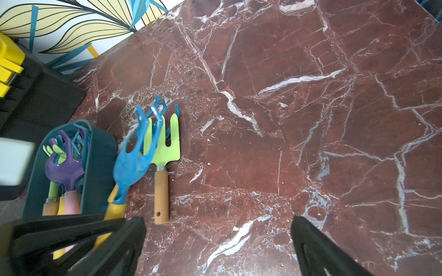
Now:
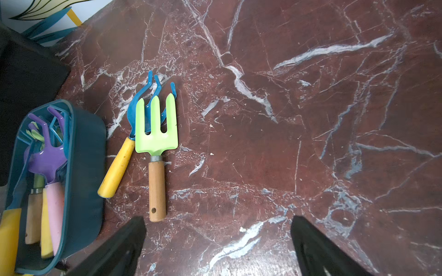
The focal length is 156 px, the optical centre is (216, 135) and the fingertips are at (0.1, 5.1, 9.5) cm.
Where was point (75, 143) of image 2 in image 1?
[92, 155]
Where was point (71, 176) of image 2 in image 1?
[87, 184]
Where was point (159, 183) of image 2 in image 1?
[163, 190]
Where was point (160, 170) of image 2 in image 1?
[164, 178]
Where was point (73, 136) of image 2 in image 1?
[91, 149]
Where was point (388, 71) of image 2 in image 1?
[344, 95]
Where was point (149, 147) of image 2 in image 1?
[154, 159]
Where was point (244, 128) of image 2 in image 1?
[236, 141]
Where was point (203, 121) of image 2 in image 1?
[202, 136]
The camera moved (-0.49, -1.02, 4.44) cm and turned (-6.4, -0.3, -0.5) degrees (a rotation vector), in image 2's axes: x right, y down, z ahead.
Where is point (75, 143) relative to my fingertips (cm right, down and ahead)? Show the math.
Match in image 1: (92, 155)
Lens distortion: small
Corrected for the turn = (92, 155) rotated by (6.4, 0.3, 0.5) degrees = (94, 136)
Shift in x = 94 - 75 = 19 px
Pixels from centre = 94 - 216 = -122 px
Depth = (focal length · move right - pixels from centre · move ahead) / shift = (156 · (-0.49) - (-122) · 4.44) / 19 = (-76.44 - (-541.68)) / 19 = 465.24 / 19 = 24.5 cm
Right of the camera ≈ -22.3 cm
Down from the camera ≈ 1.1 cm
From the fingertips = (right, down, depth) - fingertips = (-22.3, 1.1, 24.5) - (0.1, 5.1, 9.5) = (-22.4, -4.0, 15.0) cm
Would closing now pinch that exact spot? no
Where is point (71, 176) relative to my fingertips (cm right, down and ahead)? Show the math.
Match in image 1: (87, 184)
Lens distortion: small
Corrected for the turn = (87, 184) rotated by (6.4, 0.3, 0.5) degrees = (92, 164)
Shift in x = 92 - 71 = 21 px
Pixels from centre = 92 - 216 = -124 px
Depth = (focal length · move right - pixels from centre · move ahead) / shift = (156 · (-0.49) - (-124) · 4.44) / 21 = (-76.44 - (-550.56)) / 21 = 474.12 / 21 = 22.6 cm
Right of the camera ≈ -21.2 cm
Down from the camera ≈ 5.6 cm
From the fingertips = (right, down, depth) - fingertips = (-21.2, 5.6, 22.6) - (0.1, 5.1, 9.5) = (-21.3, 0.5, 13.1) cm
Would closing now pinch that exact spot? no
